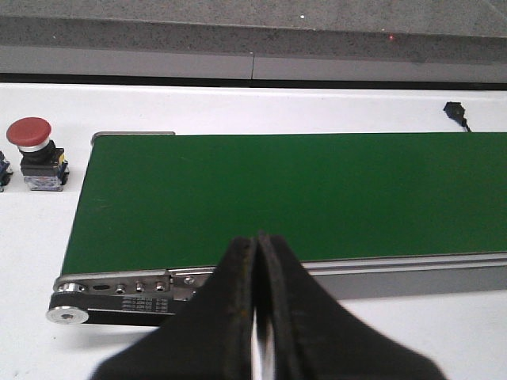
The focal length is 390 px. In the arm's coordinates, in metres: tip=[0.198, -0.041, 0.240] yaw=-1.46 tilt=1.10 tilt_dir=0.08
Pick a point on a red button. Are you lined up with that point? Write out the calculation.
Red button: pixel (28, 131)
Spot straight below the gripper: below the image
Offset right in the image ≈ -0.201 m
Offset up in the image ≈ 0.226 m
Image right, in the arm's axes = (cos(yaw), sin(yaw)) = (cos(-1.46), sin(-1.46)) = (0.111, -0.994)
Image up, in the arm's axes = (-sin(yaw), cos(yaw)) = (0.994, 0.111)
Move = offset right × image right + offset up × image up = -0.201 × (0.111, -0.994) + 0.226 × (0.994, 0.111) = (0.202, 0.225) m
Goal = tip + move = (0.198, -0.041) + (0.202, 0.225) = (0.400, 0.184) m
Distance to move = √(0.202² + 0.225²) = 0.302 m
Lined up (within 0.02 m)? 0.302 ≥ 0.02, so no
